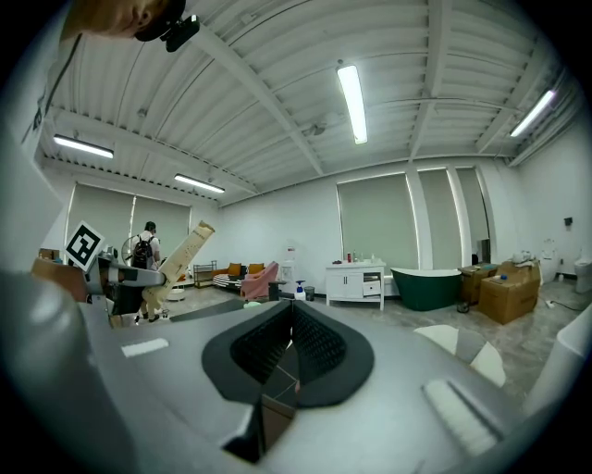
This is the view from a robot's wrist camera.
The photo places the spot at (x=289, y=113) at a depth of 1.6 m.
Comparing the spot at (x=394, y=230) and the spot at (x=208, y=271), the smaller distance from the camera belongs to the spot at (x=394, y=230).
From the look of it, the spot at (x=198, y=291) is 3.4 m from the camera.
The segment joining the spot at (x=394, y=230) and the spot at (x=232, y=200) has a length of 4.8 m.
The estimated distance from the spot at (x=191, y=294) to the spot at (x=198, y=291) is 0.4 m.
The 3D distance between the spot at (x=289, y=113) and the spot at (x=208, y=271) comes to 4.7 m.
